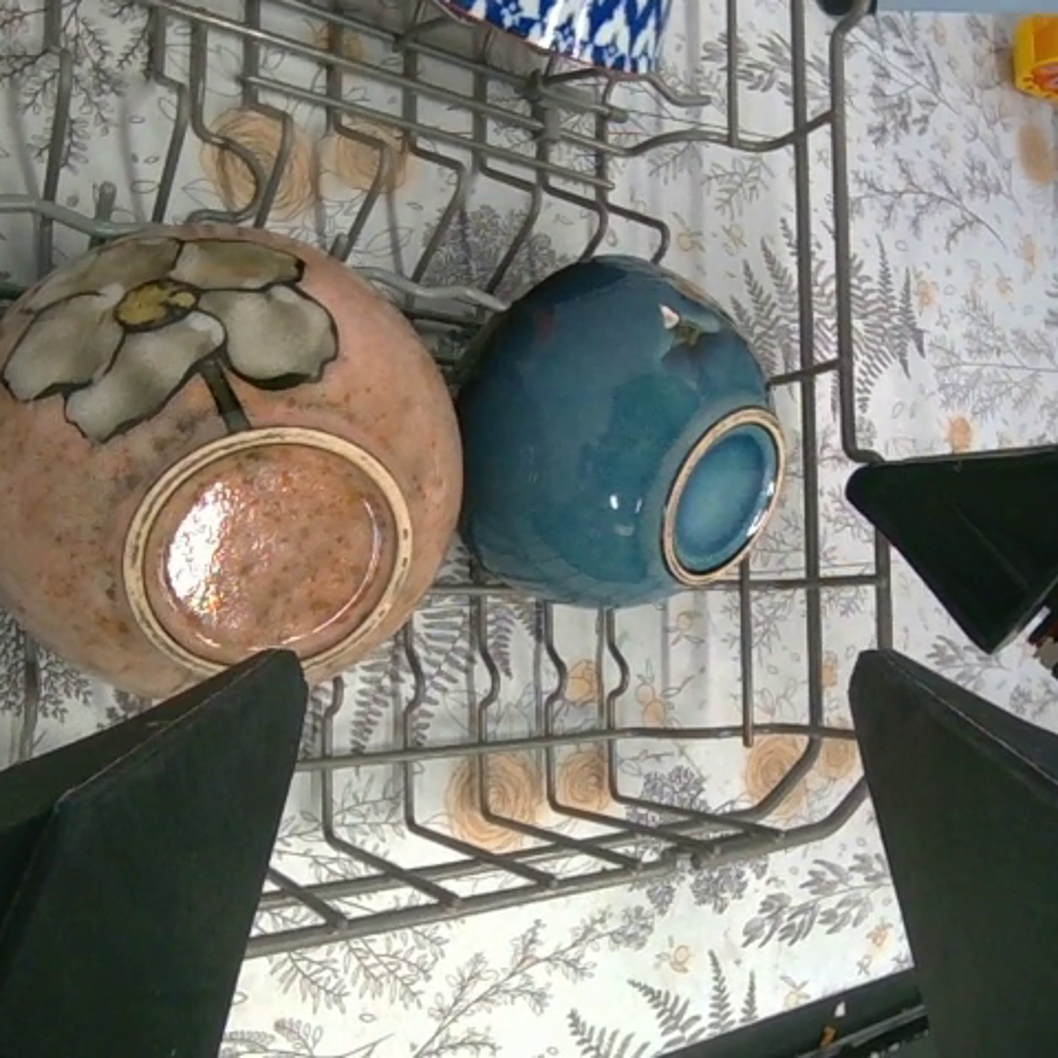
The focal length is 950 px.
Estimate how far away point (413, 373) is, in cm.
24.1
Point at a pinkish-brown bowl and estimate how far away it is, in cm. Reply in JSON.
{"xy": [210, 439], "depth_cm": 20.3}
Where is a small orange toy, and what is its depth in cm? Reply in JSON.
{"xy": [1054, 54], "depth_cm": 56.3}
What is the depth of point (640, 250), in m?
0.410
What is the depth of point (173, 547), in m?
0.206
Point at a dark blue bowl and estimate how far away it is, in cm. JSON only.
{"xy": [620, 428], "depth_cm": 27.8}
